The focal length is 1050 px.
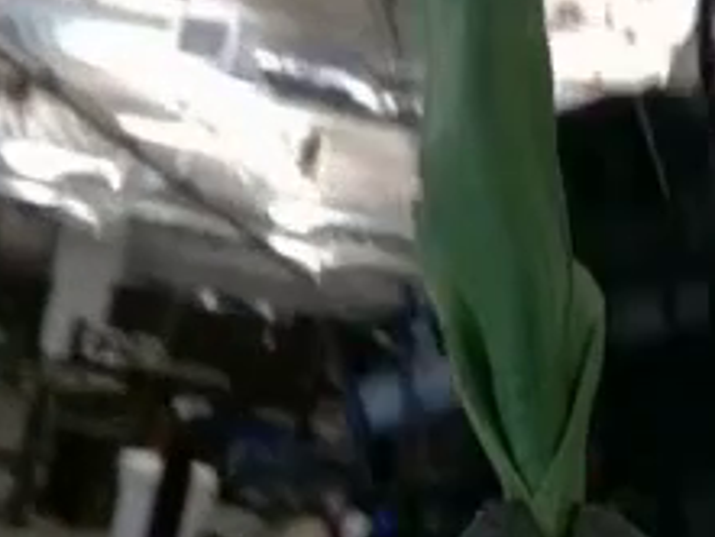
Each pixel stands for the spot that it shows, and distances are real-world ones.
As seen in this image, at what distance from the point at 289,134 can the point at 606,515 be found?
221.03 inches

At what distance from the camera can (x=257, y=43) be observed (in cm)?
510.5

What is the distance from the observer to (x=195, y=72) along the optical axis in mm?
5288

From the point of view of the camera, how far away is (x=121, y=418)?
218.44 inches

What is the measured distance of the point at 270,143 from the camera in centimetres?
566.8

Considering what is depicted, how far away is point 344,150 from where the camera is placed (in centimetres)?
562.3

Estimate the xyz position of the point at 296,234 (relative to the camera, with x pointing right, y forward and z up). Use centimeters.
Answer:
(-30.6, 561.6, 16.7)

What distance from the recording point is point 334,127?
563.0 cm

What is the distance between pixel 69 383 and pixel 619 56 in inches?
128.28

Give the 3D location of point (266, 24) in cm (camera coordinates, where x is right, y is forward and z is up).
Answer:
(-39.5, 497.7, 110.0)

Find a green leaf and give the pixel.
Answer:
(499,211)

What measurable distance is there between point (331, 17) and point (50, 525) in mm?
2947

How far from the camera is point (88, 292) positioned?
564.7cm

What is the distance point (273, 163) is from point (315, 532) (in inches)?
145.41

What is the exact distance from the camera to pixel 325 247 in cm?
560.5
